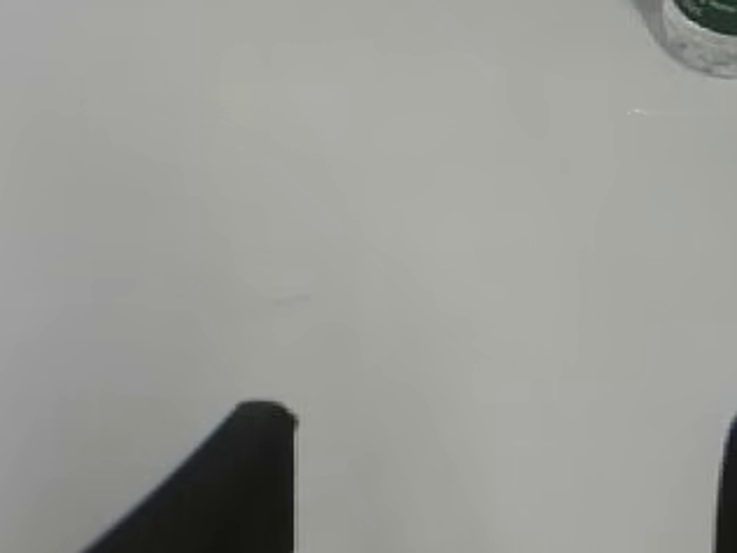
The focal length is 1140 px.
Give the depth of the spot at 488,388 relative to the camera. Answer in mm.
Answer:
394mm
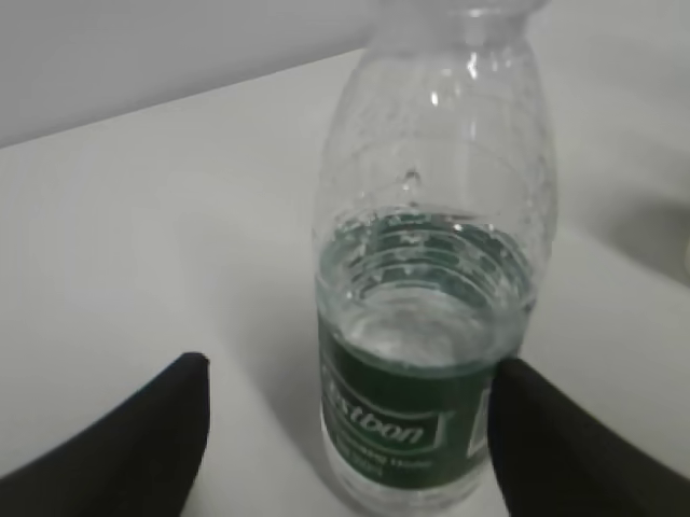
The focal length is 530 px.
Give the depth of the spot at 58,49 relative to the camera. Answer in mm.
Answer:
368mm
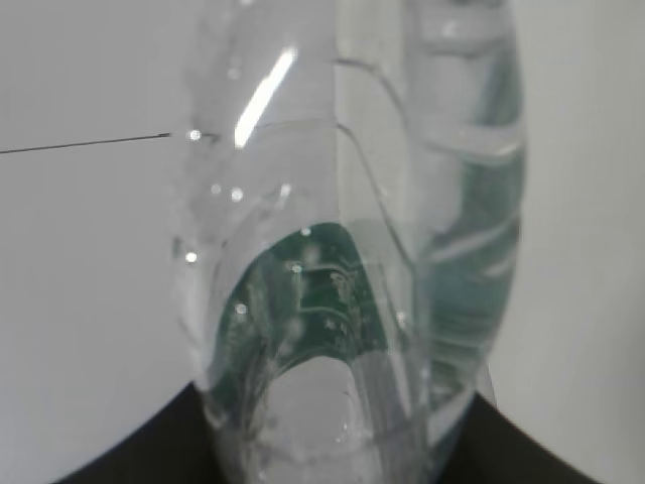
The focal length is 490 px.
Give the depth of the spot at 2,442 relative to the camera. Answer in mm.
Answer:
282mm
